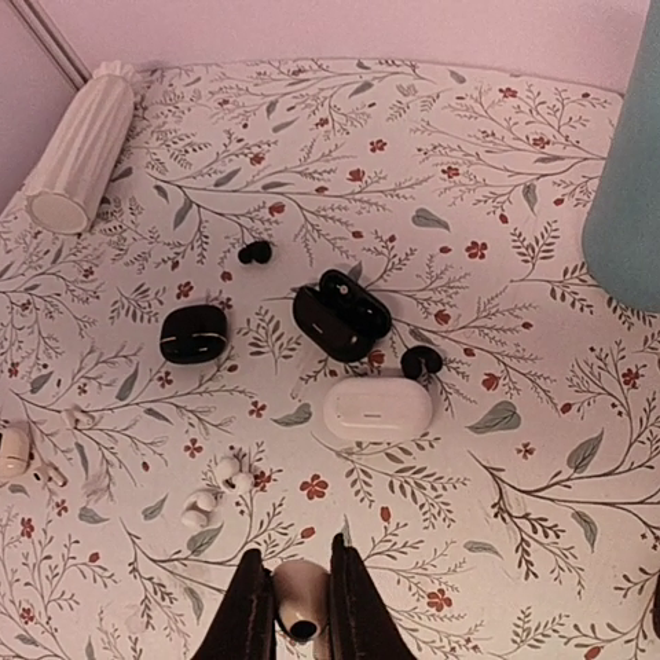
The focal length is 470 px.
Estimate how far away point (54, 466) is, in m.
0.348
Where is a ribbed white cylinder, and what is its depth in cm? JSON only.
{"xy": [81, 151], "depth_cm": 43.6}
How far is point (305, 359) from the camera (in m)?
0.324
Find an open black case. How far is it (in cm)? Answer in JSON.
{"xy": [340, 315], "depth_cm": 30.3}
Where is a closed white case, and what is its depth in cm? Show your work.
Position in the image: (378, 409)
Opposite edges: (322, 409), (432, 409)
Span in pixels = 432 − 322 = 110 px
Physical span ≈ 6.6 cm
Depth = focal length × physical span / span in pixels = 470 × 6.6 / 110 = 28.2 cm
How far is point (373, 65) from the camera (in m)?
0.456
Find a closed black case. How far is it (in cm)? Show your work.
Position in the image: (193, 333)
Opposite edges: (191, 305), (197, 364)
Span in pixels = √((197 − 191)² + (364 − 305)²) = 59 px
Physical span ≈ 4.4 cm
Depth = focal length × physical span / span in pixels = 470 × 4.4 / 59 = 35.1 cm
